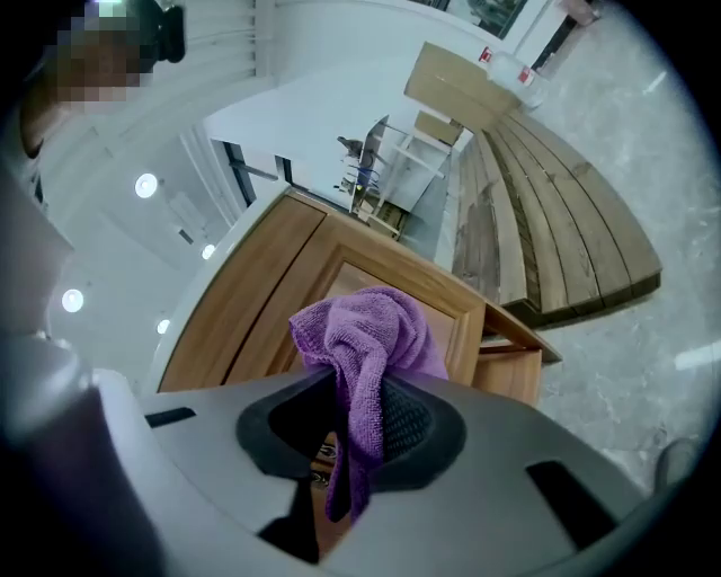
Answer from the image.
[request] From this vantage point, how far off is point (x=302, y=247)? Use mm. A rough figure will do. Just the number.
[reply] 206
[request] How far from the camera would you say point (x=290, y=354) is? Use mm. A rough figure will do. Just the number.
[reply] 165
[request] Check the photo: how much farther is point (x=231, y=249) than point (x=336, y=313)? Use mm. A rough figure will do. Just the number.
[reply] 79
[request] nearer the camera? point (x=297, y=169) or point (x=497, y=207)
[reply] point (x=497, y=207)
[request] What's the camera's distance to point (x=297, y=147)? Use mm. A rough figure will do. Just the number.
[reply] 2202
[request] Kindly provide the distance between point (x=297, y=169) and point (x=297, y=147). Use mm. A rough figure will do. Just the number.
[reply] 866
